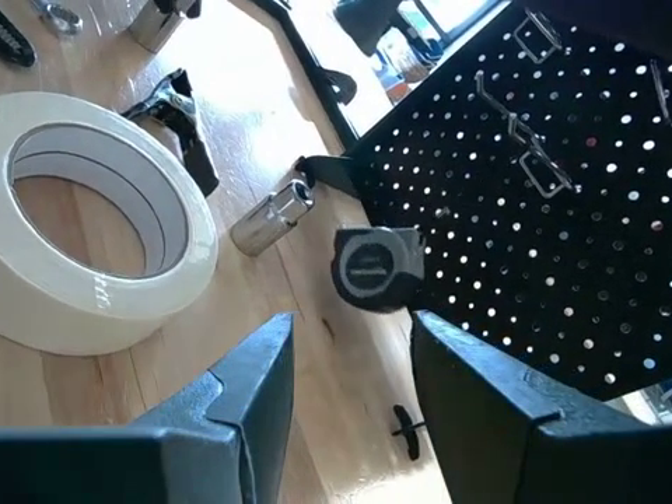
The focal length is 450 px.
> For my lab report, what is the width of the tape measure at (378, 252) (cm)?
6.8 cm
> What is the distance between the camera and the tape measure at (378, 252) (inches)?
12.8 in
